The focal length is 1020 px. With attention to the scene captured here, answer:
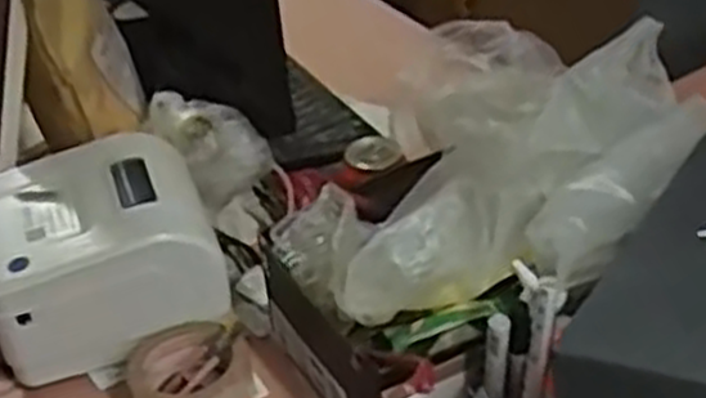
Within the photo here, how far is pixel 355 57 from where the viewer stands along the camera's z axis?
44.70 inches

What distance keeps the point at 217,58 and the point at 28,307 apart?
1.290 ft

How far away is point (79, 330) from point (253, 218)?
0.257 metres

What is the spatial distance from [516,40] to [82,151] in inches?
16.34

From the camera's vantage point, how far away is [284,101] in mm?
1167

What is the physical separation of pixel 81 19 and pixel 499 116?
0.393 metres

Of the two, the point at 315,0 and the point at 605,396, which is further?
the point at 315,0

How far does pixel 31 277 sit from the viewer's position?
816 millimetres

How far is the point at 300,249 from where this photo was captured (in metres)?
0.797

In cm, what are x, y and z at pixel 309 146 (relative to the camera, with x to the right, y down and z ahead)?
(-4.6, -5.6, 109.4)

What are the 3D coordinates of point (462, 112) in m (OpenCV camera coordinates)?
(0.097, -0.076, 0.909)

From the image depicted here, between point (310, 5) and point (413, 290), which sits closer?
point (413, 290)

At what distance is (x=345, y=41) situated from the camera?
3.707 ft

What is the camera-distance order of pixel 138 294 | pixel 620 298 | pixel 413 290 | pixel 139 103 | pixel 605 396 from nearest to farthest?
pixel 605 396
pixel 620 298
pixel 413 290
pixel 138 294
pixel 139 103

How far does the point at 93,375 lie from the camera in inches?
35.28

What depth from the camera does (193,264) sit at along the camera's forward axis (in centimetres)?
85.9

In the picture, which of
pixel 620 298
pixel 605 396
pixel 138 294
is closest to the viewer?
pixel 605 396

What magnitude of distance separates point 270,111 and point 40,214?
0.366 meters

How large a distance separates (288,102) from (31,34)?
32.3 centimetres

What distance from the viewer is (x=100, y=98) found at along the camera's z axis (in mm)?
1012

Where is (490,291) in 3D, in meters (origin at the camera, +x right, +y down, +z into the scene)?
(0.103, 0.069, 0.763)

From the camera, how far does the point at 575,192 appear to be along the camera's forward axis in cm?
74.2

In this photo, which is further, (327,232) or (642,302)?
(327,232)
